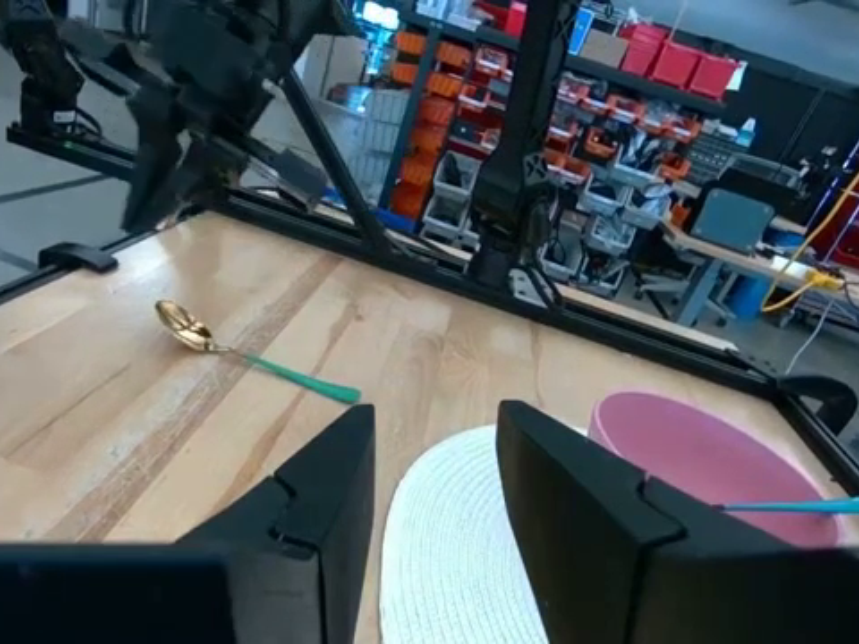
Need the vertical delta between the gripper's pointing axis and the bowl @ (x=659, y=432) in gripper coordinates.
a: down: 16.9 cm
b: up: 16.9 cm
a
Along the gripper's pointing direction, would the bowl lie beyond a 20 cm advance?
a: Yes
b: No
a
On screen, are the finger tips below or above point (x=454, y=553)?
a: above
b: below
a
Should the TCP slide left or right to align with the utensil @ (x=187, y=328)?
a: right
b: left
b
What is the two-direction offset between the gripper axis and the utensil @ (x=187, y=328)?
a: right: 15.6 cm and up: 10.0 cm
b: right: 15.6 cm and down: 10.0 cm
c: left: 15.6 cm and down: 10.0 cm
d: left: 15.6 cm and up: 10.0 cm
c
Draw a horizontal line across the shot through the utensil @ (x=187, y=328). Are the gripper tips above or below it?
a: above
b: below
b
